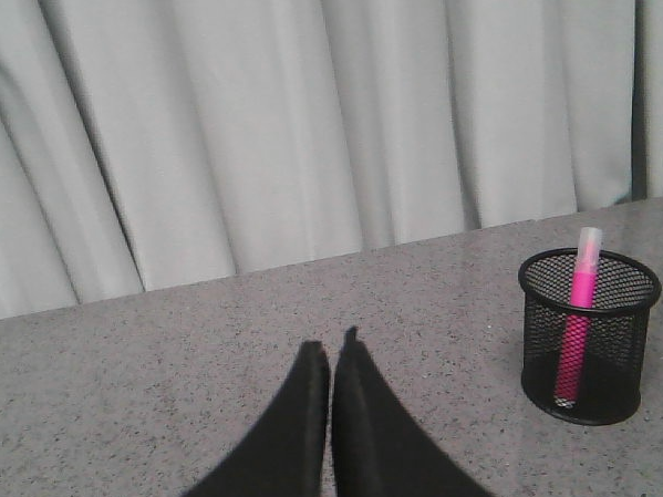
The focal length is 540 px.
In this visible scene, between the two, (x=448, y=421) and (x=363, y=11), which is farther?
(x=363, y=11)

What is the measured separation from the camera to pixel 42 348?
55.6cm

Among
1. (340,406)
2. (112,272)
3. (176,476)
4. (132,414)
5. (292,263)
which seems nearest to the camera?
(340,406)

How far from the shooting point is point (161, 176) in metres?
0.58

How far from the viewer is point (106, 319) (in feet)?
1.94

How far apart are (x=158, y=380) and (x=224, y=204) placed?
22.7cm

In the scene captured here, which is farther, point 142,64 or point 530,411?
point 142,64

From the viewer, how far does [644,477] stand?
0.35 m

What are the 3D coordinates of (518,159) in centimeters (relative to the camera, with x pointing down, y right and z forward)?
(-10.7, 22.7, 65.9)

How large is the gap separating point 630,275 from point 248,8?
1.402ft

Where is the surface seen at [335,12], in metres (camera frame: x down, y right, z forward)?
(-0.253, 0.005, 0.579)

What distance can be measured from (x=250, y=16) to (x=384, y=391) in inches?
21.21

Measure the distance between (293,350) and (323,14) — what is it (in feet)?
1.12

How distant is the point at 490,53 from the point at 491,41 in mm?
13

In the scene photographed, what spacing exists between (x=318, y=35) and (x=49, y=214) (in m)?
0.34

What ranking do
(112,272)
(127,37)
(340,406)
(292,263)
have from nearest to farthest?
(340,406)
(127,37)
(112,272)
(292,263)

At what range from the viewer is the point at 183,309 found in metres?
0.59

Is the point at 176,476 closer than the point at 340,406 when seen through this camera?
No

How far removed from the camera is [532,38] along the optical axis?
592mm

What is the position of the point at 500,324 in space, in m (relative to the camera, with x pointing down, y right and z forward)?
(0.070, 0.156, 0.507)

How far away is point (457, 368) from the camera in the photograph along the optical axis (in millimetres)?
459

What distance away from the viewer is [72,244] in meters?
0.60

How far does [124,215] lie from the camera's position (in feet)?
1.94
